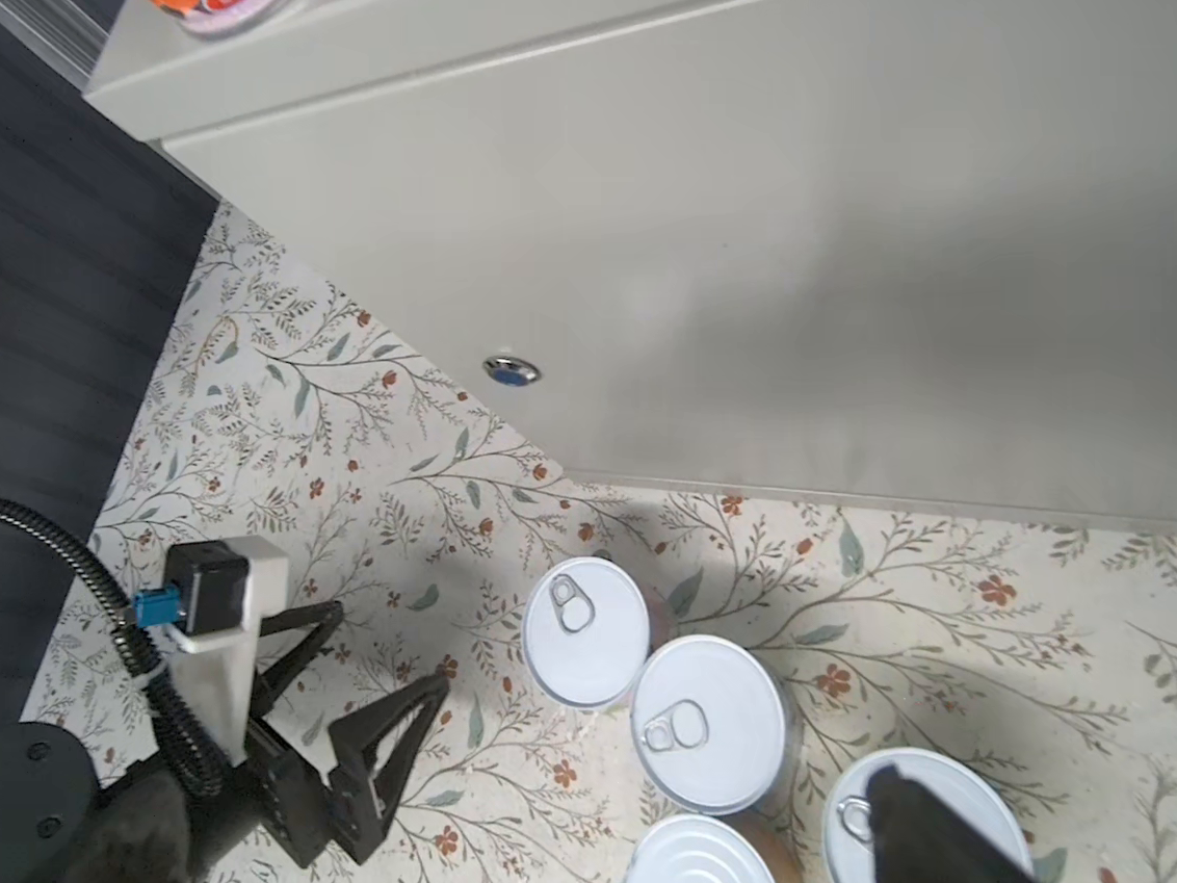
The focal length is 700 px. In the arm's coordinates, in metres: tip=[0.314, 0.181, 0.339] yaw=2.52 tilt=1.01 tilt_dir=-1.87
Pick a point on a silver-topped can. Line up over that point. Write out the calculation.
Silver-topped can: pixel (709, 713)
Going straight down, the gripper lands at: (809, 798)
Gap right in the image ≈ -0.033 m
Gap up in the image ≈ 0.034 m
Image right, in the arm's axes = (cos(yaw), sin(yaw)) = (cos(2.52), sin(2.52)) = (-0.813, 0.582)
Image up, in the arm's axes = (-sin(yaw), cos(yaw)) = (-0.582, -0.813)
Move = gap right * image right + gap up * image up = -0.033 * (-0.813, 0.582) + 0.034 * (-0.582, -0.813) = (0.007, -0.047) m
Goal = tip + move = (0.314, 0.181) + (0.007, -0.047) = (0.321, 0.134) m
Distance to move = sqrt(0.007^2 + (-0.047)^2) = 0.048 m
Already lined up (within 0.02 m)? 0.048 >= 0.02, so no
